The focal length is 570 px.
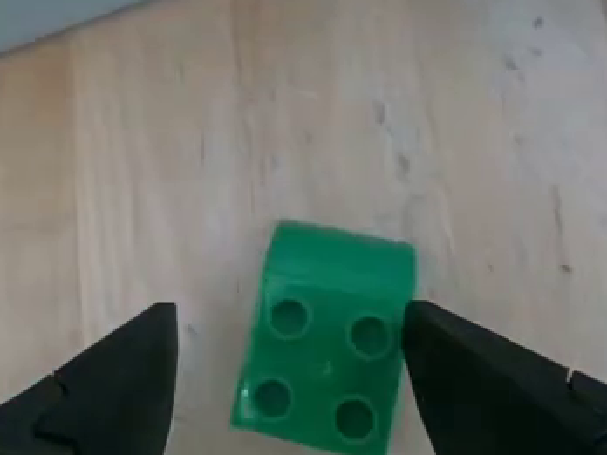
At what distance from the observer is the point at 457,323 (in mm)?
97

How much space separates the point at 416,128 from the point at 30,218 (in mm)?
103

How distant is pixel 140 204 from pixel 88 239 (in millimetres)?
16

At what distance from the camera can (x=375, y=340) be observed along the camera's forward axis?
11.9cm

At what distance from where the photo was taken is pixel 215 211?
5.61 inches

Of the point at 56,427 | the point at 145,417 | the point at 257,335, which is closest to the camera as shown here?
the point at 56,427

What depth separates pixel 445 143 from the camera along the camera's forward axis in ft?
0.474

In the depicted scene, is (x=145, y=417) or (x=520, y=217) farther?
(x=520, y=217)

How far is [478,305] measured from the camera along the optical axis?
0.137 m

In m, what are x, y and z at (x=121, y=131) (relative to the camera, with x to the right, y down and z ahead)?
(-0.049, -0.026, 0.147)

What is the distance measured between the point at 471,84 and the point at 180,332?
0.313ft

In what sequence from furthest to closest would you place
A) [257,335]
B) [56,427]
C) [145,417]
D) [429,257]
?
1. [429,257]
2. [257,335]
3. [145,417]
4. [56,427]

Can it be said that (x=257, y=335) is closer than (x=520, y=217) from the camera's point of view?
Yes

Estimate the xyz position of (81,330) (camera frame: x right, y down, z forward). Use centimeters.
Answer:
(-5.6, 2.6, 13.7)

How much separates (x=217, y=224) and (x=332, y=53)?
0.054m

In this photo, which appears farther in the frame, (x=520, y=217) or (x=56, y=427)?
(x=520, y=217)

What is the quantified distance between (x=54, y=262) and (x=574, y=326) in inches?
4.97

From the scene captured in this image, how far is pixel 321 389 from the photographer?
11.7cm

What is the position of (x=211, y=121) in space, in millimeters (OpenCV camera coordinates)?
(-24, -28, 147)

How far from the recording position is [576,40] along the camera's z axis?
148mm

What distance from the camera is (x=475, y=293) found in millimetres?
137

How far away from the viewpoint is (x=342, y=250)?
124 millimetres

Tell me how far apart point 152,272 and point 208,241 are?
16 mm
